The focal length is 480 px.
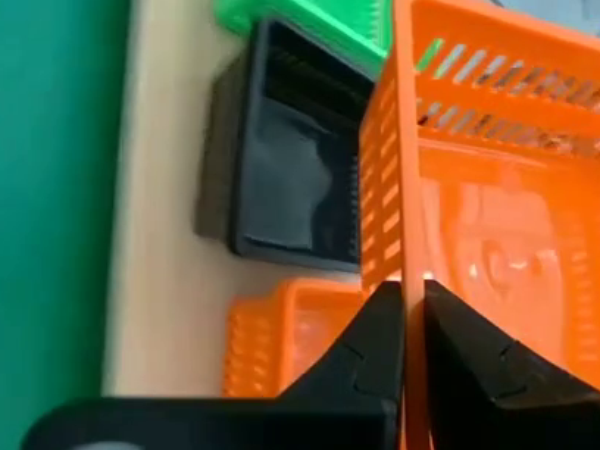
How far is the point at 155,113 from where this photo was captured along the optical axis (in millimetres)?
231

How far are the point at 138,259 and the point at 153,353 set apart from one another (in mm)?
43

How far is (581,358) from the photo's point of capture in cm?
16.7

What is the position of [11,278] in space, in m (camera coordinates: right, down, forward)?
(-0.128, 0.024, 0.229)

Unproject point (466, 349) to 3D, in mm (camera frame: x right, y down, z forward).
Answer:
(25, 19, 69)

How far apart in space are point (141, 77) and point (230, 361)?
5.62 inches

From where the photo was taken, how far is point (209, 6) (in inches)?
10.03

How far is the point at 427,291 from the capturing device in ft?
0.31

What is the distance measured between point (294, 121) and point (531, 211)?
15.7 centimetres

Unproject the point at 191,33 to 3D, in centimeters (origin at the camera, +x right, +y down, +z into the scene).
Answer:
(-5.4, -9.7, 24.7)

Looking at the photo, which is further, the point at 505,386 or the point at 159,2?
the point at 159,2

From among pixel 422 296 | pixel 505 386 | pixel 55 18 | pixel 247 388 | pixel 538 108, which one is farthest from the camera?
pixel 55 18

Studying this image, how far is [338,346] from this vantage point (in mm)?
73

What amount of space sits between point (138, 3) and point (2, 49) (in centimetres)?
6.4

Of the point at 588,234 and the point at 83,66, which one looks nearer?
the point at 588,234

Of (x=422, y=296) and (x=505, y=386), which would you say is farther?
(x=422, y=296)

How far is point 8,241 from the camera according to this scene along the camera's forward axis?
0.23 meters

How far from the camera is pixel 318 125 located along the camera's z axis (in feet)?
0.99

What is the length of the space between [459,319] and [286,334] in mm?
130

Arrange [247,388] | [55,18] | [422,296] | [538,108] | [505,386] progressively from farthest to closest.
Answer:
1. [55,18]
2. [247,388]
3. [538,108]
4. [422,296]
5. [505,386]

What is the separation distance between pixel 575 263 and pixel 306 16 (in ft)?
0.53

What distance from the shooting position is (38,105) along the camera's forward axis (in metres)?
0.24

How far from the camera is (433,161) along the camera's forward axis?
176mm
